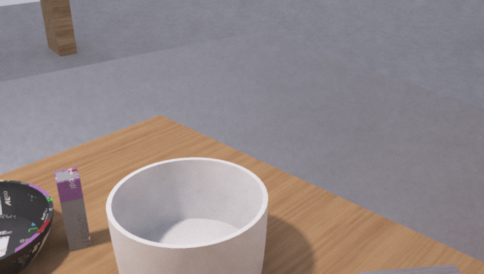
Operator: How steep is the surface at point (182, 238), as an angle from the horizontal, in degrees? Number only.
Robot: 0
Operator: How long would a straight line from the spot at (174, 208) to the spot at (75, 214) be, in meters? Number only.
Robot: 0.080
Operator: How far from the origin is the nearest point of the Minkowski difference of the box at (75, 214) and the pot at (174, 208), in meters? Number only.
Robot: 0.028
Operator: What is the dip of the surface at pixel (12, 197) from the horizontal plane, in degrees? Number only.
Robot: 66
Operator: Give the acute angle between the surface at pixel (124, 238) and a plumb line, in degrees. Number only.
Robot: 0
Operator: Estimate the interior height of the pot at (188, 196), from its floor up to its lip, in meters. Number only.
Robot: 0.056
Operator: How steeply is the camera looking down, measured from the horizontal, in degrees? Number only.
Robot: 27
